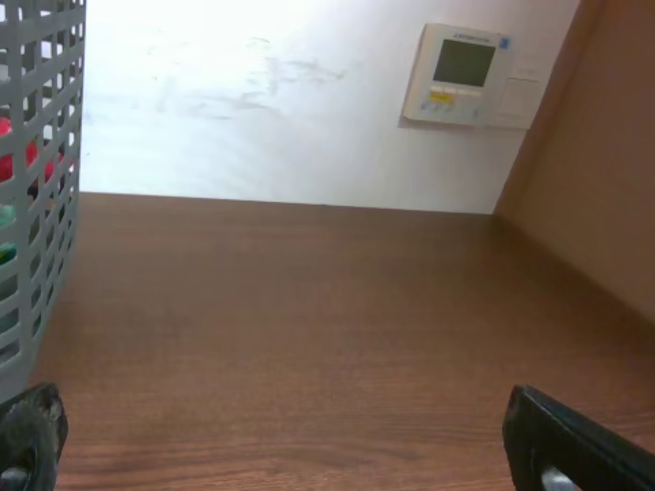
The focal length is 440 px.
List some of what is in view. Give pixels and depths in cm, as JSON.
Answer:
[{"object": "small wall control panel", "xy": [461, 75], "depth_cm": 64.1}, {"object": "brown side panel", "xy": [643, 177], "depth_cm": 58.0}]

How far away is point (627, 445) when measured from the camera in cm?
7.2

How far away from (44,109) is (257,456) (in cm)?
23.9

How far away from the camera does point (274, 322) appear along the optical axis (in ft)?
1.31

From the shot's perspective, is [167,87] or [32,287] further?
[167,87]

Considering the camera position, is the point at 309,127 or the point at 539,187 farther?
the point at 539,187

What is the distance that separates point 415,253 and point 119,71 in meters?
0.43

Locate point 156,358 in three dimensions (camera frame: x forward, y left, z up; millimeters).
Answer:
(328, 131, -86)

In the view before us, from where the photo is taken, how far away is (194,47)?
0.52 metres

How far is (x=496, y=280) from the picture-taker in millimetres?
566

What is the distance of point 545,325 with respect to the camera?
0.50 m

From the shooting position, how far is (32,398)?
79 millimetres

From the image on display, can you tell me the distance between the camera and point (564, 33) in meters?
0.66

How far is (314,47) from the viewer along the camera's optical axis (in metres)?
0.56

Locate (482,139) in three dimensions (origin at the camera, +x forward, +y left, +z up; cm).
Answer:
(70.7, -23.7, 16.4)

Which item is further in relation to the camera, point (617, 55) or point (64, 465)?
point (617, 55)

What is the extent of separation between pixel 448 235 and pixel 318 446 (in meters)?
0.44

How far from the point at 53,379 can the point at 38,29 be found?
22.2 centimetres
